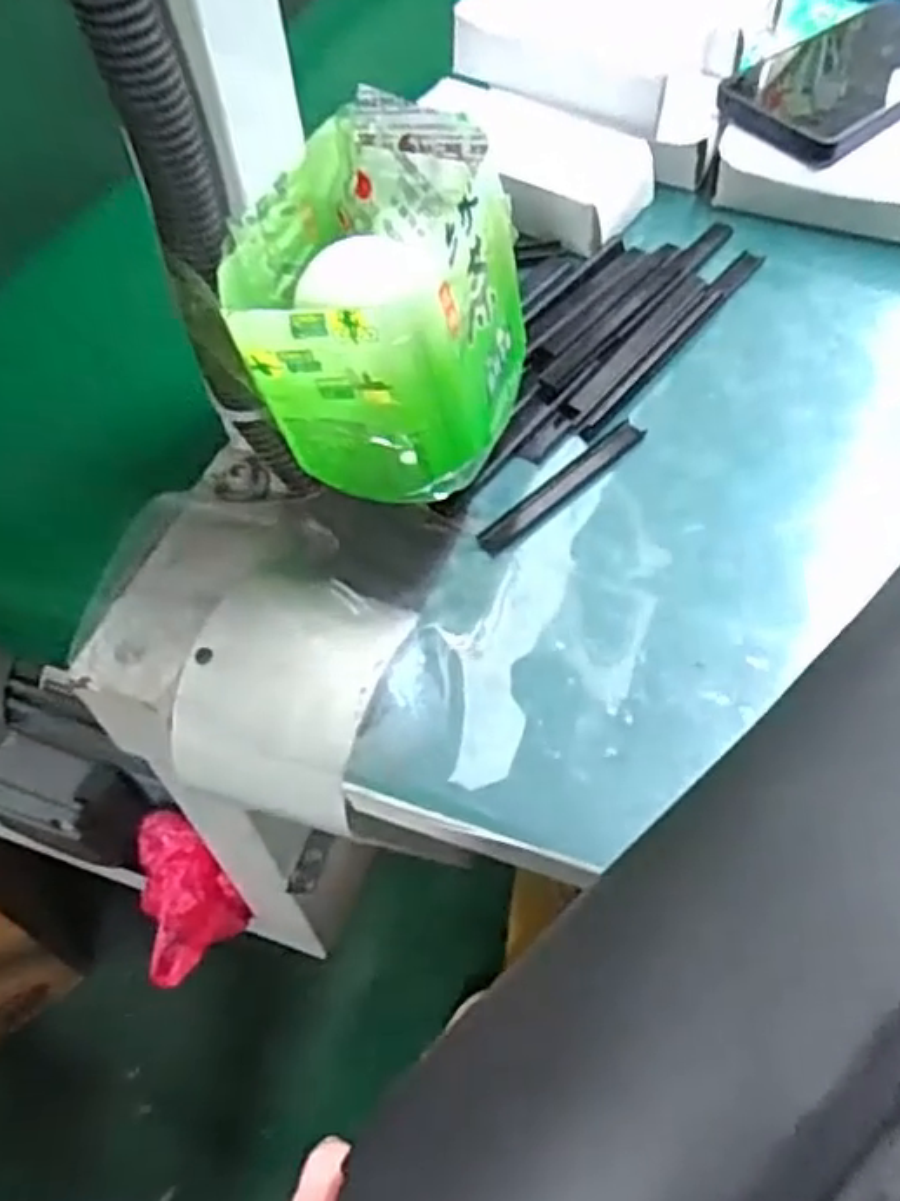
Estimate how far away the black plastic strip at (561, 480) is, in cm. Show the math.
Endpoints: (483, 551), (637, 428)
Real size ≈ 8.4 cm
Size in pixels = √((637 − 483)² + (551 − 428)²) = 197 px
Focal length ≈ 1020 px
Depth = focal length × real size / size in pixels = 1020 × 8.4 / 197 = 43.5 cm
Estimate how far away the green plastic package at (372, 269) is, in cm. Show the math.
Endpoints: (366, 85), (366, 501)
Real size ≈ 15.0 cm
Size in pixels = 501 − 85 = 416 px
Depth = focal length × real size / size in pixels = 1020 × 15.0 / 416 = 36.8 cm
